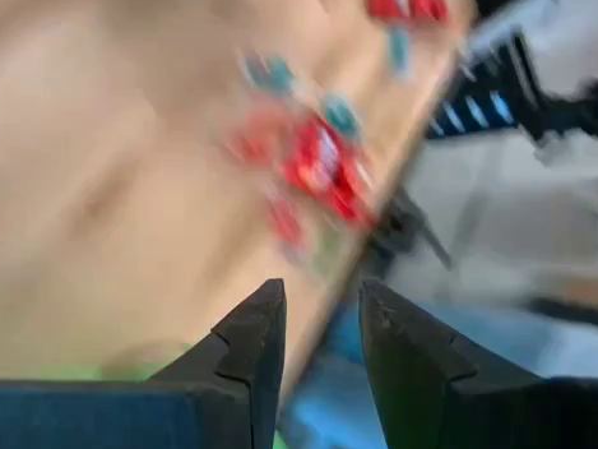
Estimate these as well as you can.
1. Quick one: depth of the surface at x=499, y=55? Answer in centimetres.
68.1 cm
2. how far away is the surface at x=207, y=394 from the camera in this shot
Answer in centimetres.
3.5 cm
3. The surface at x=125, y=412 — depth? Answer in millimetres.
33 mm
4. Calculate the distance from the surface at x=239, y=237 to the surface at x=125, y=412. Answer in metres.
0.306 m
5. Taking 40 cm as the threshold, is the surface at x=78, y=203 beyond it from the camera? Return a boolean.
false
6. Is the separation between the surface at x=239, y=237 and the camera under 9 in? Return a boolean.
false
